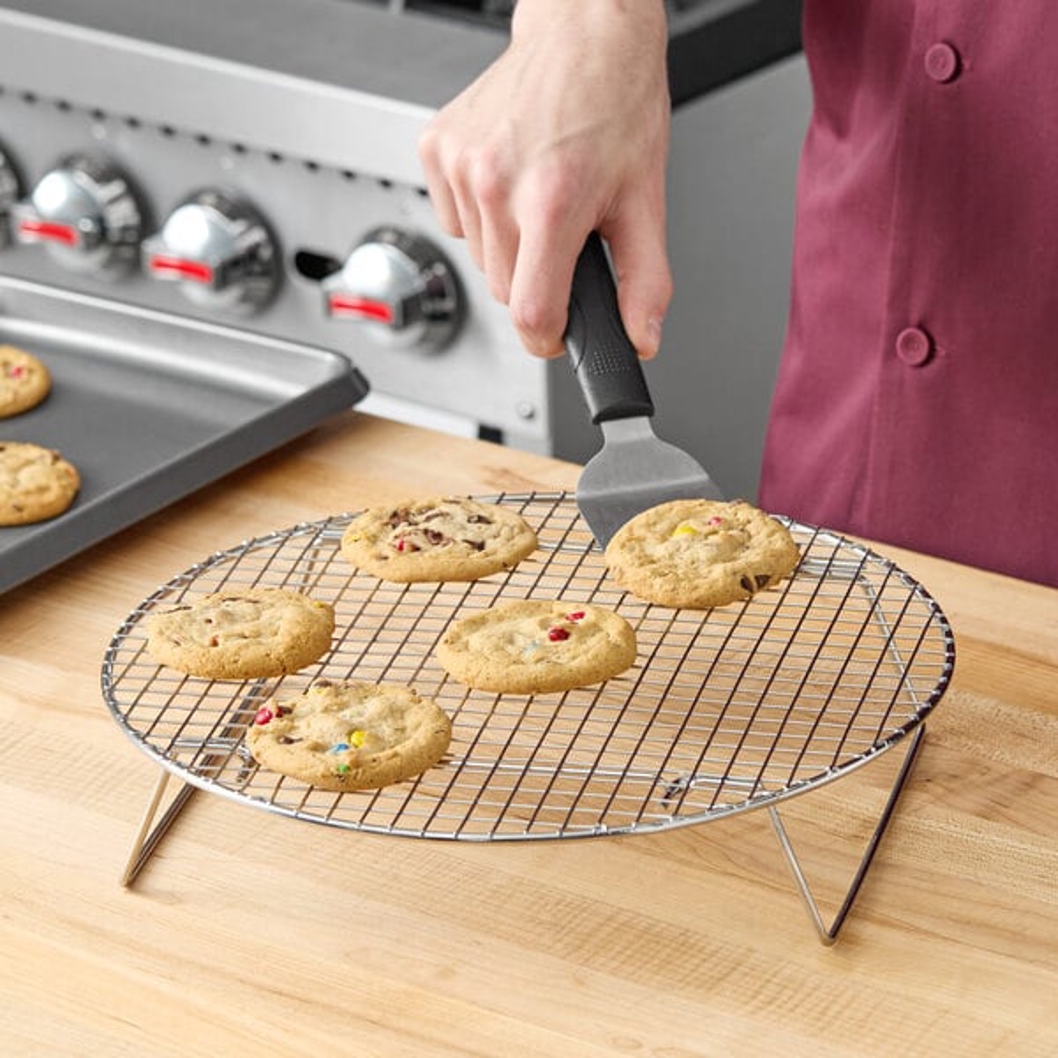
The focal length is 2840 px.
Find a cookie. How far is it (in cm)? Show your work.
Pixel: (350, 736)
Opposite edges: (245, 739), (450, 732)
Size in pixels = sqrt((450 - 245)^2 + (739 - 732)^2) = 205 px
Physical size ≈ 7.4 cm
Distance from the camera = focal length * physical size / size in pixels = 2840 * 7.4 / 205 = 102.5 cm
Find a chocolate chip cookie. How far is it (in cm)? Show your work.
Pixel: (700, 552)
Opposite edges: (605, 558), (797, 549)
Size in pixels = sqrt((797 - 605)^2 + (558 - 549)^2) = 192 px
Physical size ≈ 7.6 cm
Distance from the camera = focal length * physical size / size in pixels = 2840 * 7.6 / 192 = 112.4 cm
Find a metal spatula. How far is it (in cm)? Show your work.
Pixel: (621, 409)
Opposite edges: (589, 237), (642, 508)
Size in pixels = sqrt((642 - 589)^2 + (508 - 237)^2) = 276 px
Physical size ≈ 11.1 cm
Distance from the camera = focal length * physical size / size in pixels = 2840 * 11.1 / 276 = 114.2 cm
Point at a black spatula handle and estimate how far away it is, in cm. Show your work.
Pixel: (603, 342)
Opposite edges: (588, 237), (619, 417)
Size in pixels = sqrt((619 - 588)^2 + (417 - 237)^2) = 183 px
Physical size ≈ 7.2 cm
Distance from the camera = focal length * physical size / size in pixels = 2840 * 7.2 / 183 = 111.7 cm
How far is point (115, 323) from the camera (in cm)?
143.1
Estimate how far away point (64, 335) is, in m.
1.447
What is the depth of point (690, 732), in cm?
110.2
